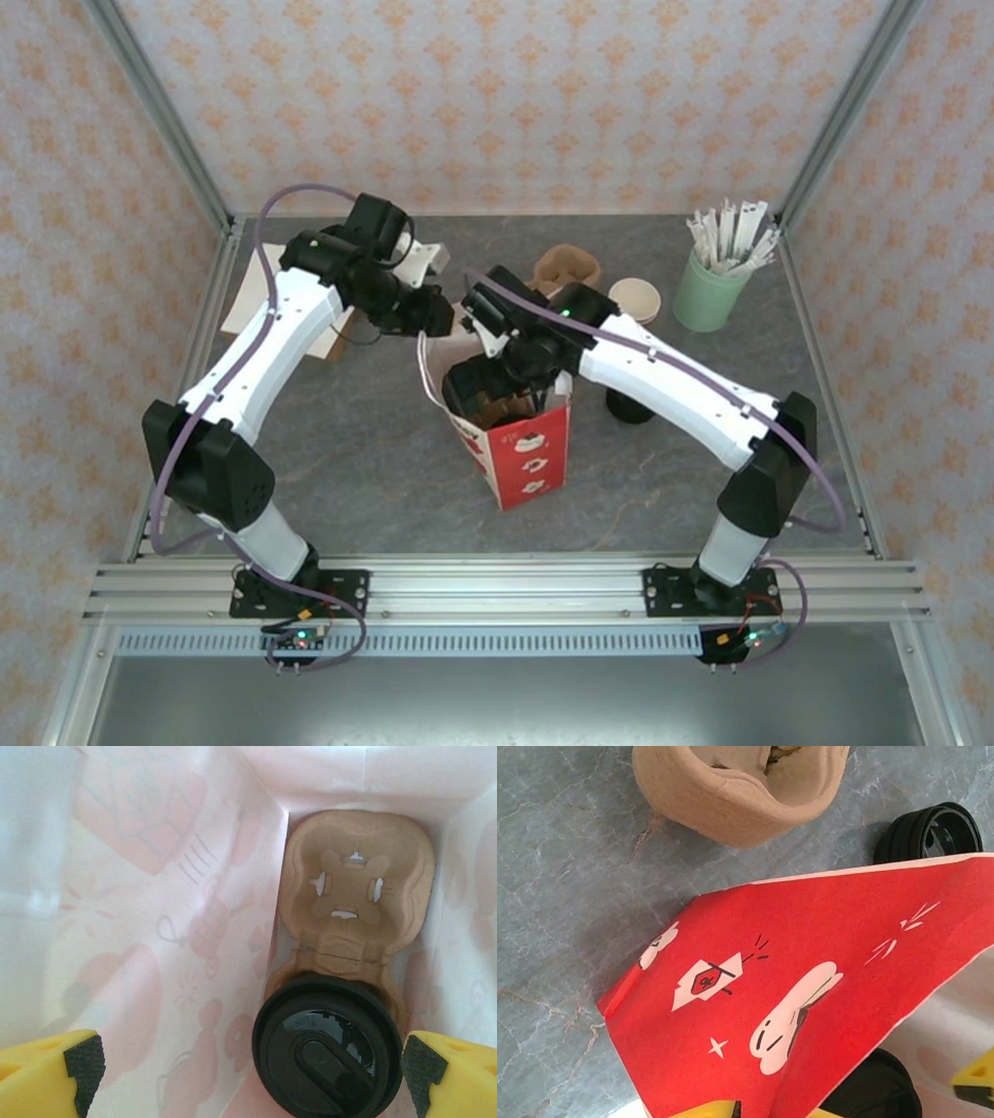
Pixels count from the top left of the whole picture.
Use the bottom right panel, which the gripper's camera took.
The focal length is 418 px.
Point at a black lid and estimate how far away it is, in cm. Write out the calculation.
Position in the image: (929, 832)
Endpoints: (880, 837), (977, 825)
Size in pixels = √((977 - 880)² + (837 - 825)²) = 98 px
Real size ≈ 8.4 cm
Distance = focal length · real size / size in pixels = 418 · 8.4 / 98 = 35.8 cm
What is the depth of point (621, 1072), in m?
0.30
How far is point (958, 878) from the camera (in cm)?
10.9
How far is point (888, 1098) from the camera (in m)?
0.26
